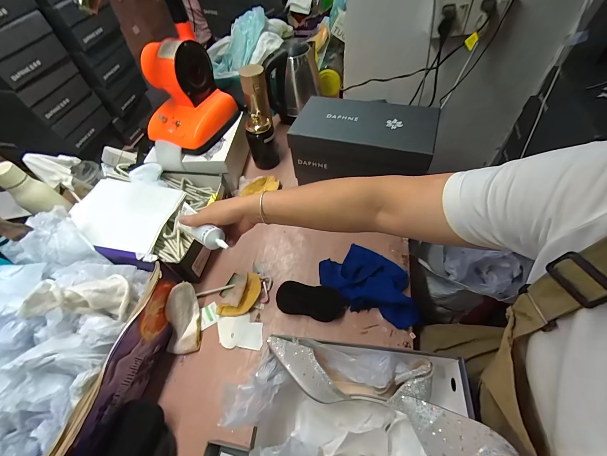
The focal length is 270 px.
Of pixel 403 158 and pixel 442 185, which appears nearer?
pixel 442 185

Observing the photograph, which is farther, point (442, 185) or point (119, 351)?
point (119, 351)

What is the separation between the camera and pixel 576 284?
7.84 inches

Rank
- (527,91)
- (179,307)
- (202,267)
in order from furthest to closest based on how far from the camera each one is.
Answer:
(527,91)
(202,267)
(179,307)

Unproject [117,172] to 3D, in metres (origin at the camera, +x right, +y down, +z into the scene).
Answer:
(-0.489, -0.146, 0.705)

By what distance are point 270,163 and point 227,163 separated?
145 millimetres

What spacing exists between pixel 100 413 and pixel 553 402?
0.554m

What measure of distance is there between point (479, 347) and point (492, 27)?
740 millimetres

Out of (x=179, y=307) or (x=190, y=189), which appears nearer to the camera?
(x=179, y=307)

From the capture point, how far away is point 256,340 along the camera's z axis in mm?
523

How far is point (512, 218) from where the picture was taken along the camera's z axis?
23.6cm

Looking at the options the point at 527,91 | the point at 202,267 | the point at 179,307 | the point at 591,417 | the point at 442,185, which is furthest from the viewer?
the point at 527,91

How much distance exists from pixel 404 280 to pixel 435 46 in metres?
0.619

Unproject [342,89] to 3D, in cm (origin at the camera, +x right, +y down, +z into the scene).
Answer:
(12.3, -43.9, 85.0)

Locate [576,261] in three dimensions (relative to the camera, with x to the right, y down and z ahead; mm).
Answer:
(203, 25, 199)

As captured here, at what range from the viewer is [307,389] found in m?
0.383

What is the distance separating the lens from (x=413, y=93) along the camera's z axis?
2.718 ft

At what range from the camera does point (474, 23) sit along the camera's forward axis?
0.663 meters

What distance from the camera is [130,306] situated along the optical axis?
0.471 meters

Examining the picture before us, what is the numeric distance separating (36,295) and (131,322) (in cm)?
14.2

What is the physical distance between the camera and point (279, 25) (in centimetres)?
89.3

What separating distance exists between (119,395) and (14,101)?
710mm

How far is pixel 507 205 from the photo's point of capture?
23.8 cm
